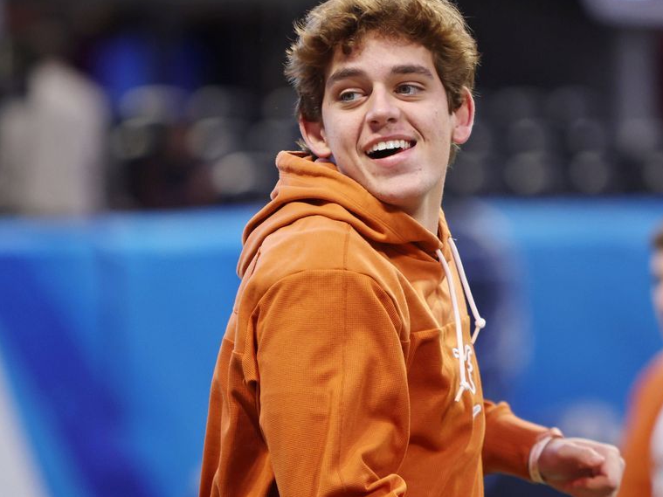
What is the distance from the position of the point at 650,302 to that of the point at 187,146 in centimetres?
390

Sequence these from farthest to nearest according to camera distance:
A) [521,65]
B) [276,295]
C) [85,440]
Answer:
1. [521,65]
2. [85,440]
3. [276,295]

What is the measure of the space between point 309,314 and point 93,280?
6.77 meters

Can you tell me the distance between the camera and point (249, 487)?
4417 mm

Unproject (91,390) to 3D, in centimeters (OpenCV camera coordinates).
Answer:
(-95, 56, 1069)

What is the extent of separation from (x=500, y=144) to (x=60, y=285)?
34.0ft

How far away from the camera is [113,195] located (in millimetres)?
15810

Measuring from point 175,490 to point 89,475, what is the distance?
390 mm

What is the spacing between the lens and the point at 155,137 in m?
16.0

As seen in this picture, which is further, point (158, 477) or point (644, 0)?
point (644, 0)

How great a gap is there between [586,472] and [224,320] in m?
6.15

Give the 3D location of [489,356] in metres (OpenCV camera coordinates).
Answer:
(0.71, 0.48, 12.08)

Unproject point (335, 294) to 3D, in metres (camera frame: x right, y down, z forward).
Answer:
(0.01, 0.07, 4.08)

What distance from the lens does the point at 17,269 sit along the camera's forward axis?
10.7 metres

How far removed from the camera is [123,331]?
1079cm

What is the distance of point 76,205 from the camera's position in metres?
15.1

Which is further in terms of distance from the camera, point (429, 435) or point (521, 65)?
point (521, 65)

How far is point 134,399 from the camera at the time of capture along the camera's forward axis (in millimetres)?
10793

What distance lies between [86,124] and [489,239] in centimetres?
367

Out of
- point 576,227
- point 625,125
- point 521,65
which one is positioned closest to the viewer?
point 576,227

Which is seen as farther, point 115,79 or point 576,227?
point 115,79

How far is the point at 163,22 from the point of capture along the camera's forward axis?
89.2 feet

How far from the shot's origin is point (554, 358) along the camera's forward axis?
12.7 meters
